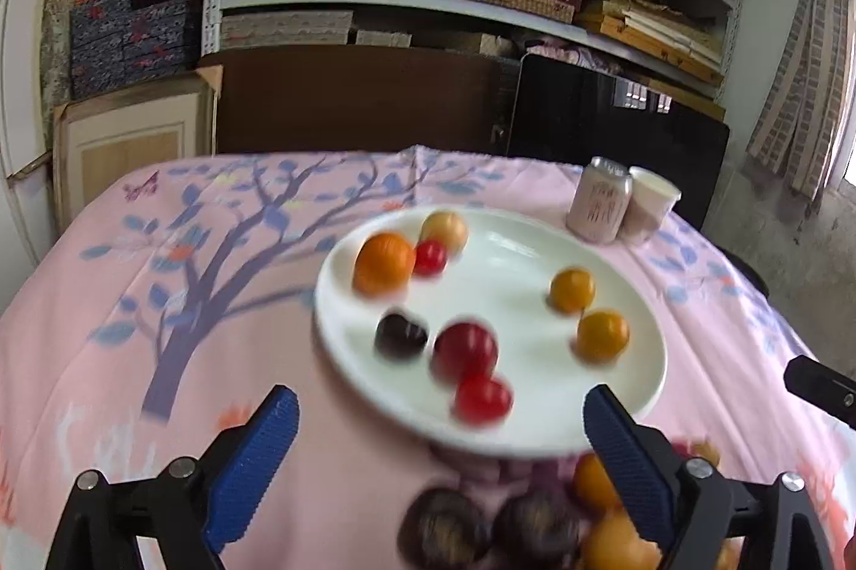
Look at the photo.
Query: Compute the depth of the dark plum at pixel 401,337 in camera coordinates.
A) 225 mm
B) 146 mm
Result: A)
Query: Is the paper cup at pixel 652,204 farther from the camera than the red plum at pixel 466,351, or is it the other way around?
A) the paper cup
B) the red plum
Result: A)
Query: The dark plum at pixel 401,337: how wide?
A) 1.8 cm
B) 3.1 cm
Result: B)
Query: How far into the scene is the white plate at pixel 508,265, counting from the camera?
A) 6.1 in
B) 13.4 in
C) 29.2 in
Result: B)
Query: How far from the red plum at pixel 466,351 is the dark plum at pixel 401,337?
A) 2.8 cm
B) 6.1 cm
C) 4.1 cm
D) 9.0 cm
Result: C)
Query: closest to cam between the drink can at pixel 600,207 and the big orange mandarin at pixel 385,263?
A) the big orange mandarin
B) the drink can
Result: A)
